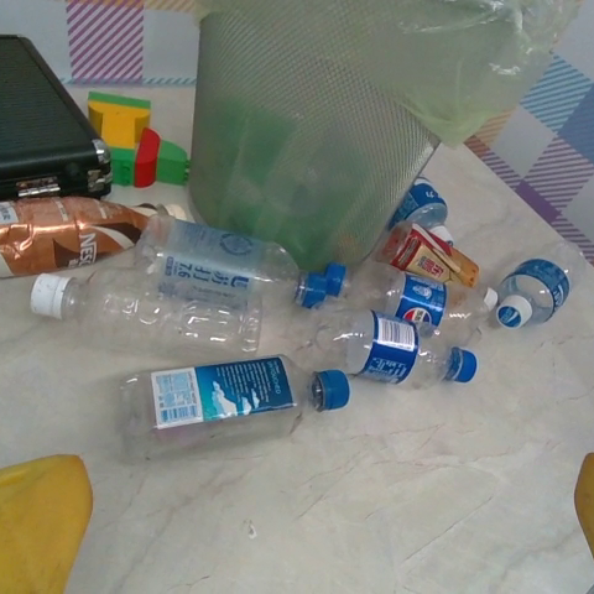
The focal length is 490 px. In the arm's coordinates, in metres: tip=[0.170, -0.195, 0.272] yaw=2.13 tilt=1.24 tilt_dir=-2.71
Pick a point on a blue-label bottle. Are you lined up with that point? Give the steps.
Blue-label bottle: at (222, 399)
Where the gripper would land if lowered straight down: below the picture
Gap right in the picture: about -0.007 m
Gap up in the picture: about 0.134 m
Picture right, in the arm's axes = (cos(yaw), sin(yaw)) = (cos(2.13), sin(2.13)) = (-0.531, 0.848)
Picture up, in the arm's axes = (-sin(yaw), cos(yaw)) = (-0.848, -0.531)
Move = gap right * picture right + gap up * picture up = -0.007 * (-0.531, 0.848) + 0.134 * (-0.848, -0.531) = (-0.110, -0.077) m
New position = tip + move = (0.170, -0.195) + (-0.110, -0.077) = (0.060, -0.272) m
Length of the move = sqrt((-0.110)^2 + (-0.077)^2) = 0.134 m
Lined up (within 0.02 m)? 0.134 >= 0.02, so no
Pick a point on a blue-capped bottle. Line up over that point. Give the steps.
Blue-capped bottle: at (236, 264)
Where the gripper would land if lowered straight down: below the picture
Gap right in the picture: about -0.013 m
Gap up in the picture: about 0.257 m
Picture right, in the arm's axes = (cos(yaw), sin(yaw)) = (cos(2.13), sin(2.13)) = (-0.531, 0.848)
Picture up, in the arm's axes = (-sin(yaw), cos(yaw)) = (-0.848, -0.531)
Move = gap right * picture right + gap up * picture up = -0.013 * (-0.531, 0.848) + 0.257 * (-0.848, -0.531) = (-0.211, -0.147) m
New position = tip + move = (0.170, -0.195) + (-0.211, -0.147) = (-0.041, -0.342) m
Length of the move = sqrt((-0.211)^2 + (-0.147)^2) = 0.257 m
Lined up before the move (within 0.02 m)? 0.257 >= 0.02, so no
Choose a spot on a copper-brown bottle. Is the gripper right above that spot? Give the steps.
Copper-brown bottle: at (51, 232)
Where the gripper would land if lowered straight down: below the picture
Gap right in the picture: about -0.153 m
Gap up in the picture: about 0.250 m
Picture right, in the arm's axes = (cos(yaw), sin(yaw)) = (cos(2.13), sin(2.13)) = (-0.531, 0.848)
Picture up, in the arm's axes = (-sin(yaw), cos(yaw)) = (-0.848, -0.531)
Move = gap right * picture right + gap up * picture up = -0.153 * (-0.531, 0.848) + 0.250 * (-0.848, -0.531) = (-0.131, -0.262) m
New position = tip + move = (0.170, -0.195) + (-0.131, -0.262) = (0.039, -0.457) m
Length of the move = sqrt((-0.131)^2 + (-0.262)^2) = 0.293 m
Lined up (within 0.02 m)? 0.293 >= 0.02, so no
